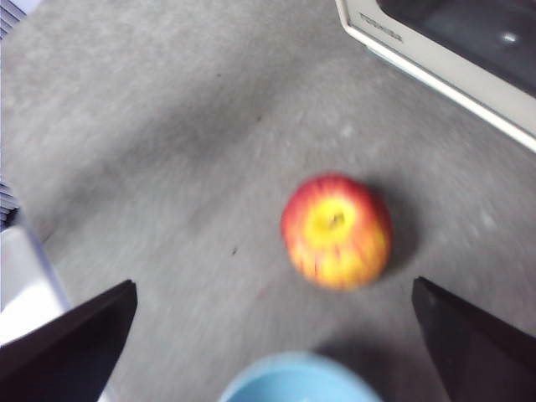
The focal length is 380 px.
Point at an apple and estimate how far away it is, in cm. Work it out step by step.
Location: (337, 232)
Edges: (286, 206), (388, 260)
Span in the image = sqrt((388 - 286)^2 + (260 - 206)^2) = 115 px
True span ≈ 7.2 cm
Distance = focal length * true span / span in the image = 380 * 7.2 / 115 = 23.8 cm
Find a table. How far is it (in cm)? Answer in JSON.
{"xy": [168, 142], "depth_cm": 37.8}
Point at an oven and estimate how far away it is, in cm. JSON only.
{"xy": [451, 51], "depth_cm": 23.5}
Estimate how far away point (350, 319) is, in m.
0.268
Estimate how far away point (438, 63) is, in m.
0.257
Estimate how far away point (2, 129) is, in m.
0.477
